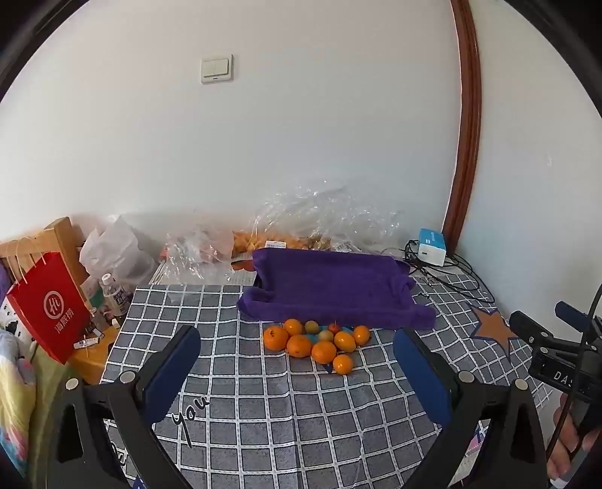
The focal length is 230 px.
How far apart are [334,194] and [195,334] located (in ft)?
2.009

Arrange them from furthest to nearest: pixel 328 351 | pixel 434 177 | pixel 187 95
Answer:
pixel 434 177, pixel 187 95, pixel 328 351

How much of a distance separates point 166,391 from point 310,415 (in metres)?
0.268

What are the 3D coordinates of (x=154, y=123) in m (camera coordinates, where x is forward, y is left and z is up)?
(0.486, 0.413, 0.395)

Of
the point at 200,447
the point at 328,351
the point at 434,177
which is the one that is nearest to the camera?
the point at 200,447

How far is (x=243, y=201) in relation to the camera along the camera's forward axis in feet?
2.112

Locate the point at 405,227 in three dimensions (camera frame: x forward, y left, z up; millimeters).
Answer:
(737, -373, 115)

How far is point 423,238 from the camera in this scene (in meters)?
0.640

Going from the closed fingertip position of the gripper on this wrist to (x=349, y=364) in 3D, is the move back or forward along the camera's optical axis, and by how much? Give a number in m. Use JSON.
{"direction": "forward", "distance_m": 0.194}

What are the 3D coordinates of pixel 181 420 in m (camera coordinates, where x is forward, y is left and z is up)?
(0.238, 0.163, -0.224)

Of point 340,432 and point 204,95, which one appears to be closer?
point 340,432

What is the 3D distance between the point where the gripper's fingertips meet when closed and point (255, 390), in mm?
237

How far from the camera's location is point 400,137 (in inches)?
22.88

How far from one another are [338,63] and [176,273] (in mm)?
690

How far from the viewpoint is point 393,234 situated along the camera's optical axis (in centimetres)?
65.2

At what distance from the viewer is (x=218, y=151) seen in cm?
56.2

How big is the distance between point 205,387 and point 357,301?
1.102 feet

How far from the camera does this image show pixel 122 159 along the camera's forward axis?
52.0cm

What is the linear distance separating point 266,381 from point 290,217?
44.4 cm

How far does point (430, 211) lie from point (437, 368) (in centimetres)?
79.9

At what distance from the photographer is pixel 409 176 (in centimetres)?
64.6

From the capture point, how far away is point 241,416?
25.9 centimetres

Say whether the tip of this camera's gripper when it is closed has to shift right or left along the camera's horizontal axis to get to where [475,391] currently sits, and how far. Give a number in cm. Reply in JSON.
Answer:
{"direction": "right", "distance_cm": 6.1}

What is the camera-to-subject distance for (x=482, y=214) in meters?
0.573

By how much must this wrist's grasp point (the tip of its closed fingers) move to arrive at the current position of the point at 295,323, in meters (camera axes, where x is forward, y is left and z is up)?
(0.255, 0.004, -0.072)

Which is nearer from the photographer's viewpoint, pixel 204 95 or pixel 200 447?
pixel 200 447

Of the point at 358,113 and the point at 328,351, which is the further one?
the point at 358,113
